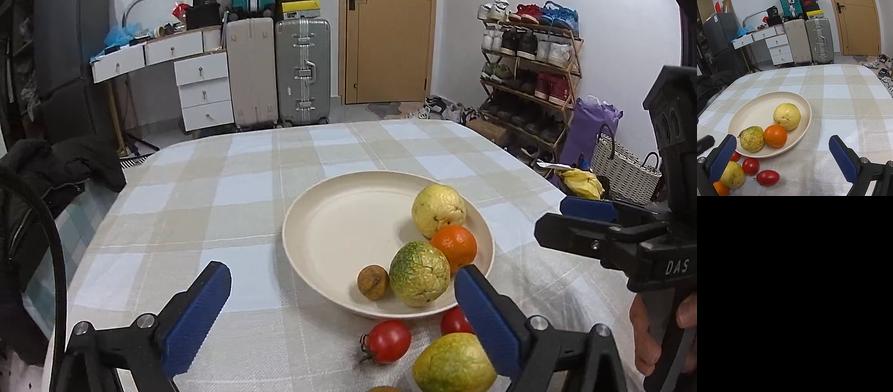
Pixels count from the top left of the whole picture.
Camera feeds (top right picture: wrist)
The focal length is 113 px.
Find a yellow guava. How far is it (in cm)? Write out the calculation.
Location: (787, 116)
Edges: (775, 108), (799, 122)
Span in the image = sqrt((799 - 775)^2 + (122 - 108)^2) = 28 px
Actual span ≈ 5.7 cm
Distance = focal length * actual span / span in the image = 113 * 5.7 / 28 = 23.0 cm
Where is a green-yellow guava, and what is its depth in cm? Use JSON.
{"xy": [752, 139], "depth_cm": 19.7}
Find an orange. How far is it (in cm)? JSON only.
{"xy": [721, 189], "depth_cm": 13.4}
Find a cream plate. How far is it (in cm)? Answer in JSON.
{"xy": [755, 110], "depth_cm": 33.3}
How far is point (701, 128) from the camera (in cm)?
34.7
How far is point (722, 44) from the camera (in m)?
1.776
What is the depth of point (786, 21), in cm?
141.2
